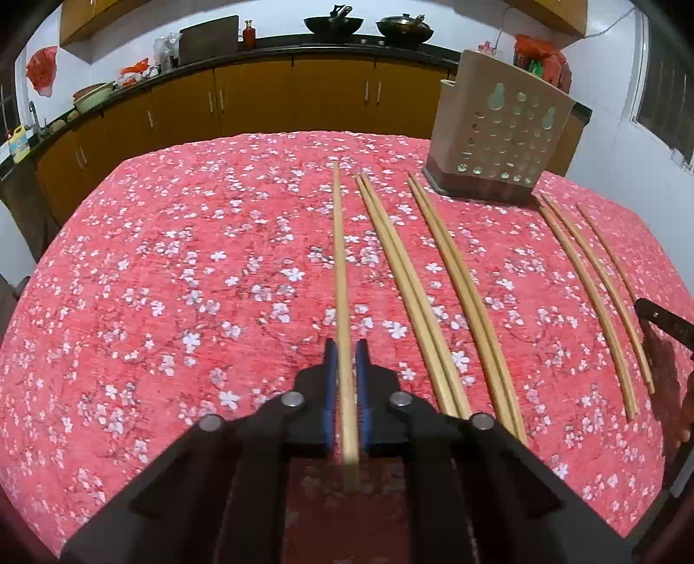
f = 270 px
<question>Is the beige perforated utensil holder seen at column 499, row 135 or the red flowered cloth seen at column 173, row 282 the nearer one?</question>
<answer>red flowered cloth</answer>
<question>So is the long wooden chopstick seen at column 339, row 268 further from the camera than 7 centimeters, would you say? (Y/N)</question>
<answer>Y</answer>
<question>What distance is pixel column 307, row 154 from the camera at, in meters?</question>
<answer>0.273</answer>
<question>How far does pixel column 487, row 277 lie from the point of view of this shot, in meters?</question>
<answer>0.171</answer>
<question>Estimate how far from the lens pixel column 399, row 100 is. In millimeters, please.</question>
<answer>1079</answer>
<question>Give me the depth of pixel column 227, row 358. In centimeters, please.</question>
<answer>12.3</answer>
